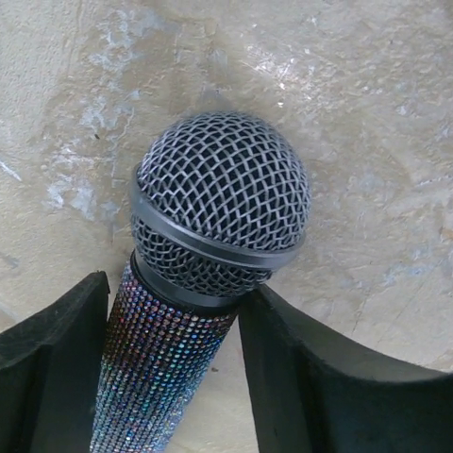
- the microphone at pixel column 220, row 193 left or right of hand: right
